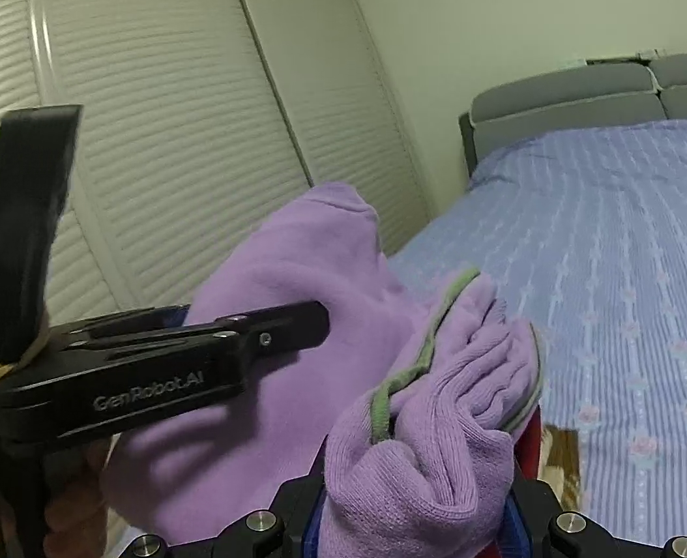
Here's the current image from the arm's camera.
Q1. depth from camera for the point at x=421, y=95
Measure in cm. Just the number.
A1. 203.8

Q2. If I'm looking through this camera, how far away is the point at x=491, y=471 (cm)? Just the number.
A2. 7.7

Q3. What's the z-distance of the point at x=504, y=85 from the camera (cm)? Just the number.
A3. 164.0

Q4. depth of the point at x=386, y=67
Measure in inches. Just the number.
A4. 81.5

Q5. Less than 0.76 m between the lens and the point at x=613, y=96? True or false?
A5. false

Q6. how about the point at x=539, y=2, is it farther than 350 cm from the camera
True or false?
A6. false

